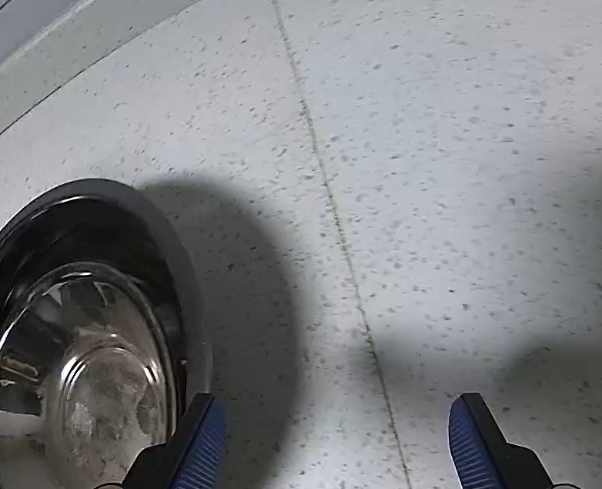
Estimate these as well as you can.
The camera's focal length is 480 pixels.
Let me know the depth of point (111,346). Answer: 0.201 m
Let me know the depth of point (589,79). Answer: 0.178 m
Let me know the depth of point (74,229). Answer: 0.198 m
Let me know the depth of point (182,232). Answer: 0.227 m
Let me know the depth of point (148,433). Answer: 0.182 m
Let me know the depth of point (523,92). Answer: 0.188 m
